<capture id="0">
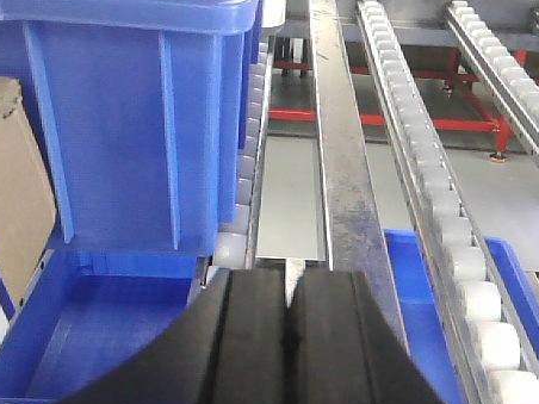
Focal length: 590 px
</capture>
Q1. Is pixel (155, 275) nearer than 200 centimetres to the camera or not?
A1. yep

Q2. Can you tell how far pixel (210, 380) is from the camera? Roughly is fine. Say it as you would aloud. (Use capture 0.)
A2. eight centimetres

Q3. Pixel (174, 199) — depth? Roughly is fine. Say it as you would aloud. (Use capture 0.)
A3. thirty-five centimetres

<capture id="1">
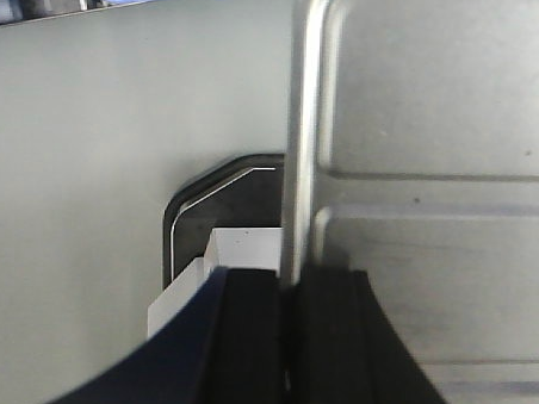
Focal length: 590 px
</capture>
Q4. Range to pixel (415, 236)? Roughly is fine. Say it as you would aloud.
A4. twelve centimetres

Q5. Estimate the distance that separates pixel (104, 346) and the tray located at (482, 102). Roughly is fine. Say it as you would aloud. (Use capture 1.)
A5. one hundred six centimetres

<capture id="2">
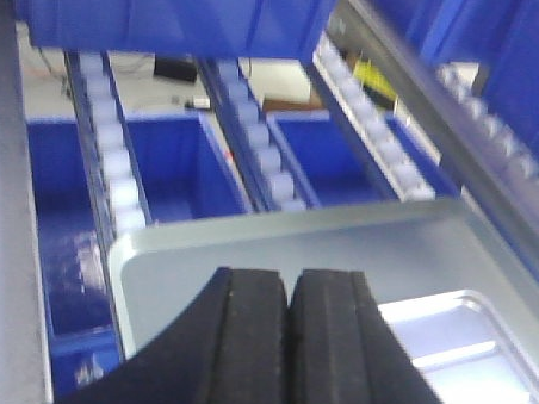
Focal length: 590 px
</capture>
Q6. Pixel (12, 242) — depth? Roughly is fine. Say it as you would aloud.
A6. thirty-nine centimetres

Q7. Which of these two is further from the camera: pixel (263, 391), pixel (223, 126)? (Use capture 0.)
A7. pixel (223, 126)

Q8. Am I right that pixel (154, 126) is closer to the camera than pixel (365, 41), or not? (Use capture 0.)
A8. yep

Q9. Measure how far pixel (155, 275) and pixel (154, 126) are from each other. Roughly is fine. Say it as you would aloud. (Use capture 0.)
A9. eighty centimetres

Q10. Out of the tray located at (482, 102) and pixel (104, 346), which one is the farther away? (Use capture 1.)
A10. pixel (104, 346)

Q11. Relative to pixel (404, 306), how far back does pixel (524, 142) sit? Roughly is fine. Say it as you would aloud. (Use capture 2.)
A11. twenty-one centimetres

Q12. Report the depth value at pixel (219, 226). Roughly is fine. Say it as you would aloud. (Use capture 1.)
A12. one hundred two centimetres

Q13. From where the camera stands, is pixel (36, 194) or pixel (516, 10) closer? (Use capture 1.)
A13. pixel (516, 10)

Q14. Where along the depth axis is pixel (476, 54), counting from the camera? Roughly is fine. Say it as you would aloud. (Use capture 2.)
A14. seventy-three centimetres

